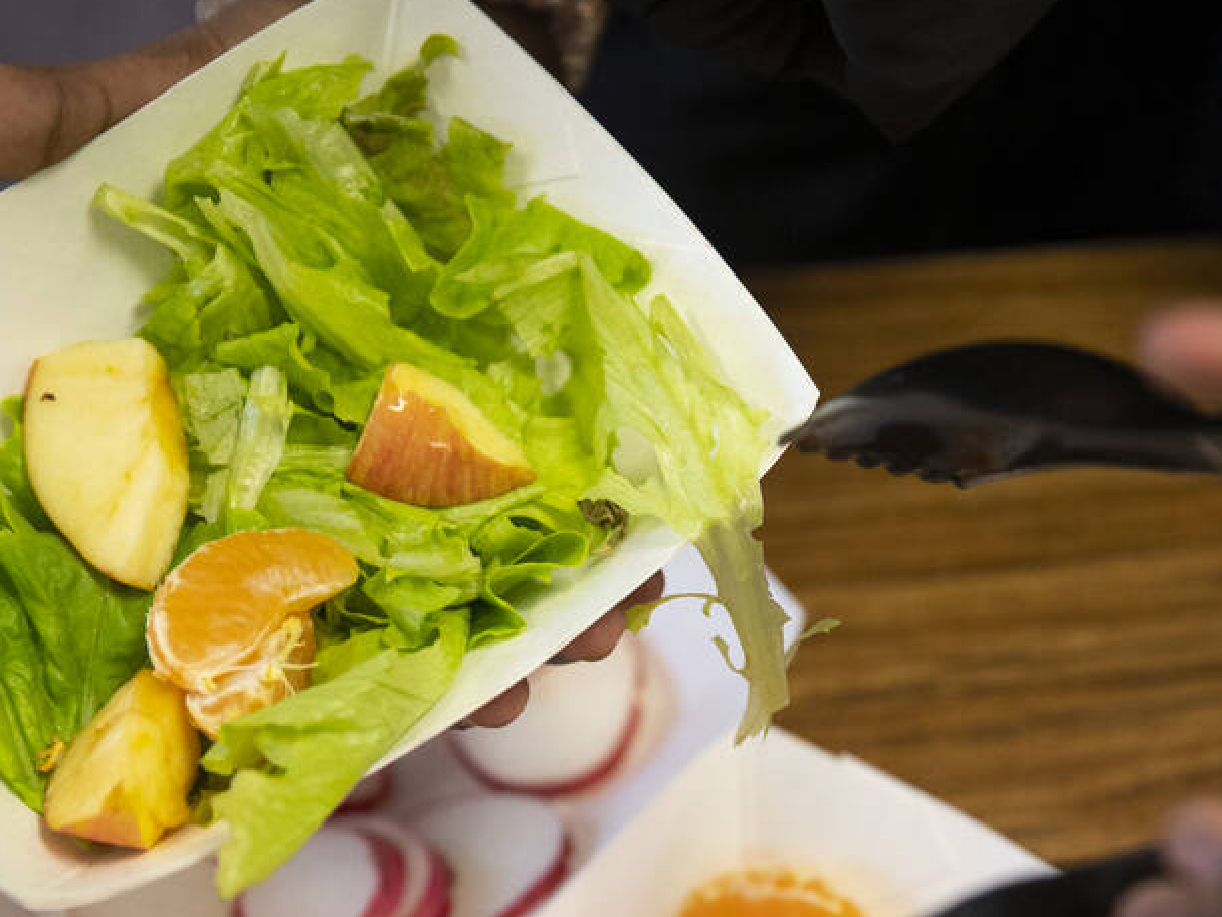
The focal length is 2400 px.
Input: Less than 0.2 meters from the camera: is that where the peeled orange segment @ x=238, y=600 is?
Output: No.
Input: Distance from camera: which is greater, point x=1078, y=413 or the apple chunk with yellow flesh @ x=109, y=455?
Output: The apple chunk with yellow flesh @ x=109, y=455.
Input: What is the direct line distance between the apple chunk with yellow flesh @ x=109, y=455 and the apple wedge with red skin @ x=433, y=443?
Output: About 0.053 meters.
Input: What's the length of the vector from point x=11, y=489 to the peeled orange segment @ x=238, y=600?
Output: About 0.054 meters.
